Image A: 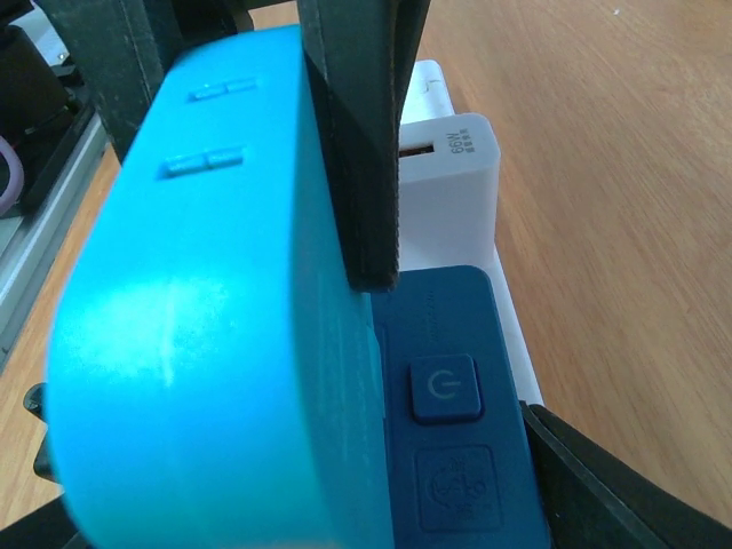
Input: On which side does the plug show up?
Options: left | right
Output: left
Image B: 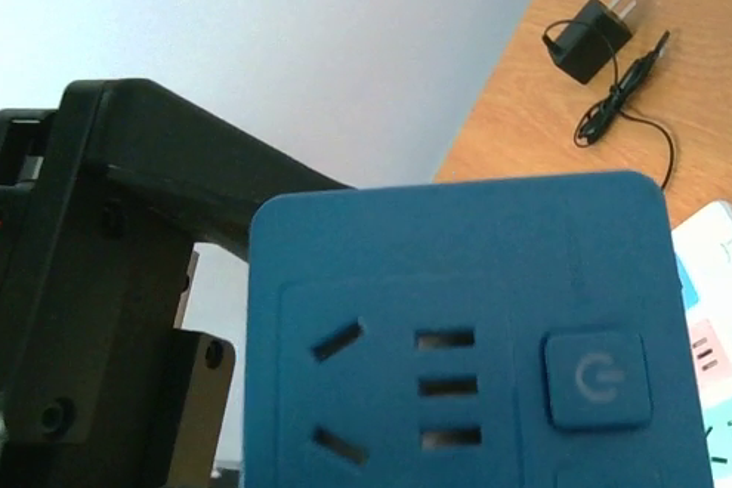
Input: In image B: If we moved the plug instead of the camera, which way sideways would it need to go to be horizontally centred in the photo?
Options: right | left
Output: left
